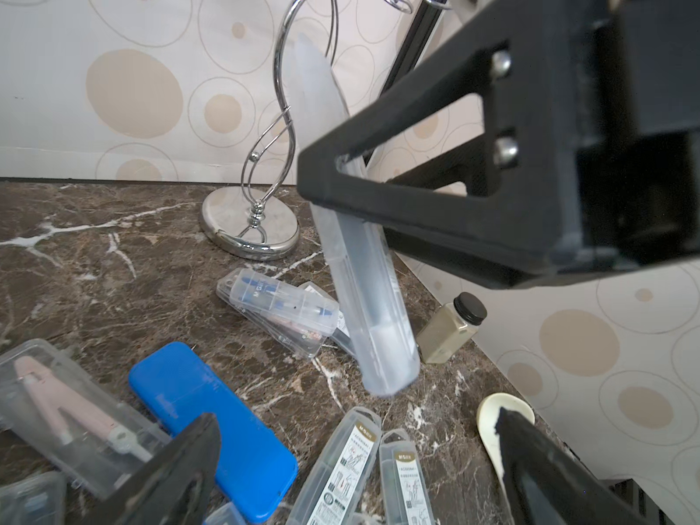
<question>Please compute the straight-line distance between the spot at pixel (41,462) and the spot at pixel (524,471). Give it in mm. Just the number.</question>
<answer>290</answer>
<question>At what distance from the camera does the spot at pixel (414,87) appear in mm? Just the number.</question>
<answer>83</answer>
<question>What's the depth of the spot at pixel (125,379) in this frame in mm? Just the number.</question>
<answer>254</answer>
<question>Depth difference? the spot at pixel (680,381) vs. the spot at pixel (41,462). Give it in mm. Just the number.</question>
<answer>188</answer>
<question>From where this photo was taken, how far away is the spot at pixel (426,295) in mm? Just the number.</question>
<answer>539</answer>
